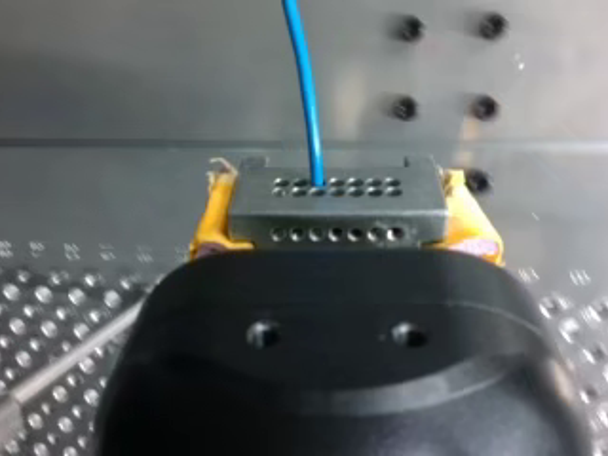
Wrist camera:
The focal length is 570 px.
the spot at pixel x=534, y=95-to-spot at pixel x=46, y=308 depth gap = 3.5 inches
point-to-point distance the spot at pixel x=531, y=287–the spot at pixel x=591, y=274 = 1.0 inches
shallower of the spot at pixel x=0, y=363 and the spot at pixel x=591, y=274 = the spot at pixel x=591, y=274
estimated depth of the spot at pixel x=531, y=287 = 9.5 inches
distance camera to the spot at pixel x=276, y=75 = 9.5 inches
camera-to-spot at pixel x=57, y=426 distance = 12.9 inches
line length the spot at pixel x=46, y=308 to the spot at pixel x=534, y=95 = 10.2 inches
